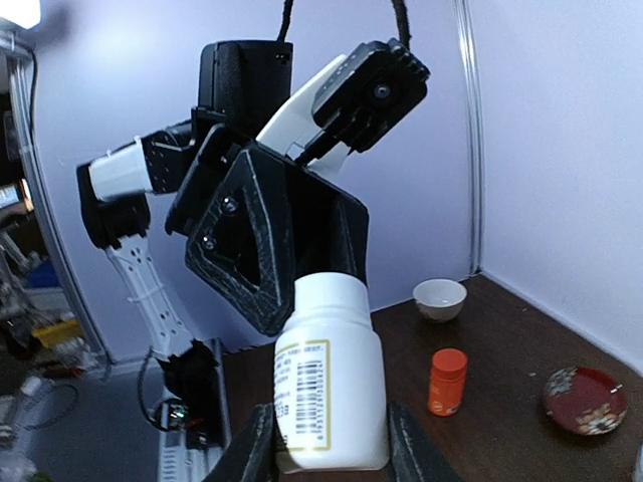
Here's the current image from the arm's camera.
I want the one farther from the camera, the surface at [372, 219] or the surface at [480, 435].
Answer: The surface at [372, 219] is the farther one.
how far behind the surface at [293, 182], depth-wise, is the surface at [97, 358]?
Answer: Close to 0.485 metres.
Measure how far the surface at [372, 219] and the surface at [62, 365] are from each other.
Answer: It's about 0.870 metres.
Depth reading at the surface at [57, 61]?
Answer: Roughly 0.454 metres.
